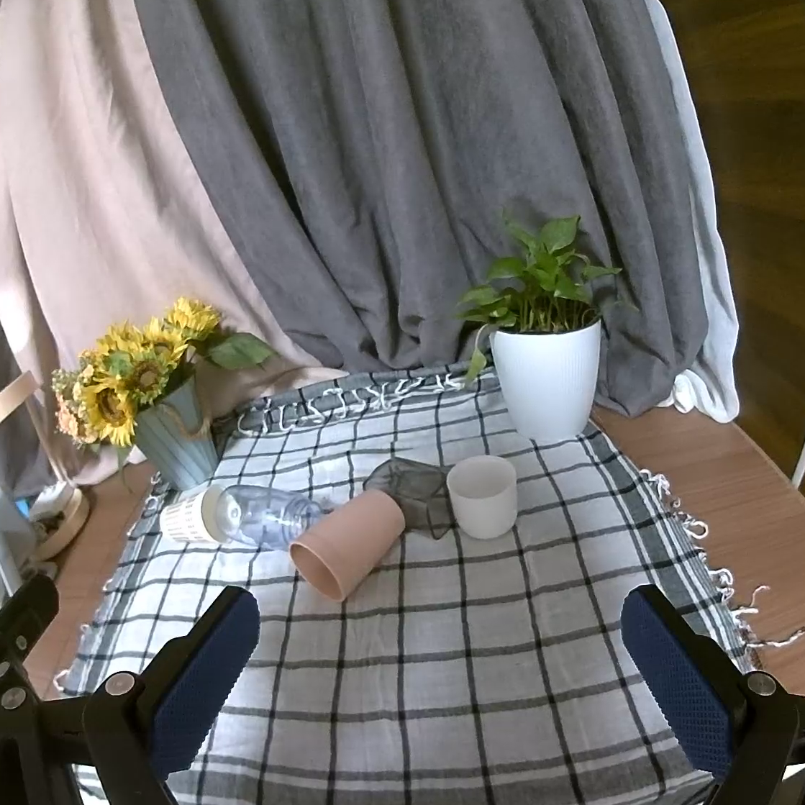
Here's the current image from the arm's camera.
**Question:** Reading the picture like a line of English text, which of the white cup at (483, 485) or the pink cup at (334, 553) would you reach last? Return JSON.
**Answer:** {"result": "the white cup"}

**Question:** If the white cup at (483, 485) and the pink cup at (334, 553) traded places in a tray, with the white cup at (483, 485) moving to where the pink cup at (334, 553) is, which way in the image would the white cup at (483, 485) move, right or left? Return JSON.
**Answer:** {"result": "left"}

